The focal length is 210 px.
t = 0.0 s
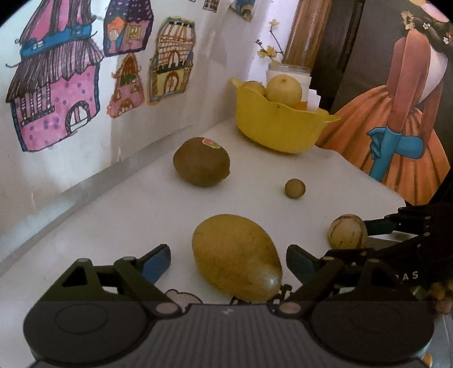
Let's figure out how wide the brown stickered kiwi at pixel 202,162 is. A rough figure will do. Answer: About 61 mm
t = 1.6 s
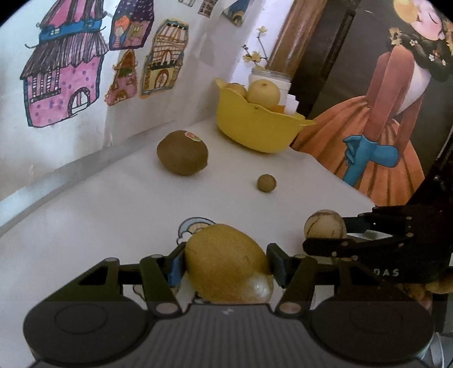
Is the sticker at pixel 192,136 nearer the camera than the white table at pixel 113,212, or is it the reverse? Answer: The white table
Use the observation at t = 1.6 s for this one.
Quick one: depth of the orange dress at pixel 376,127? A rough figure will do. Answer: About 603 mm
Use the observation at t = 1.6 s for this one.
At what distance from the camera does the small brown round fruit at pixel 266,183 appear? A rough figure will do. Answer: About 297 mm
